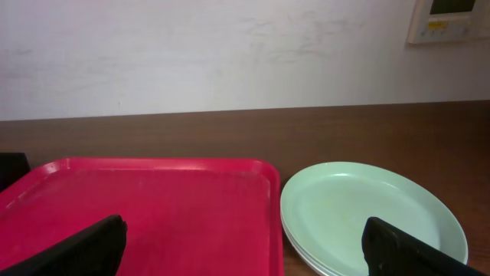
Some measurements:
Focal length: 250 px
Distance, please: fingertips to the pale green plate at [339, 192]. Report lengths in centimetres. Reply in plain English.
Distance from the fingertips to the pale green plate at [339, 192]: 28.3 centimeters.
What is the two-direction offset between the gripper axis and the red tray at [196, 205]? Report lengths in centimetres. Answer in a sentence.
In the gripper's frame, pointing the fingers straight at the red tray at [196, 205] calls for a shift of 6.5 centimeters to the left and 15.6 centimeters down.
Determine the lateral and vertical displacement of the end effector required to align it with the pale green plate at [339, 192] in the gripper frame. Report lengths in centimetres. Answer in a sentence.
To line the gripper up with the pale green plate at [339, 192] in its own frame, it should move 13.2 centimeters to the right and 14.0 centimeters down.
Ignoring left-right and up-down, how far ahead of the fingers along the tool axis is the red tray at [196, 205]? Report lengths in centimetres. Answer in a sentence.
The along-axis distance from the fingertips to the red tray at [196, 205] works out to 19.9 centimeters.
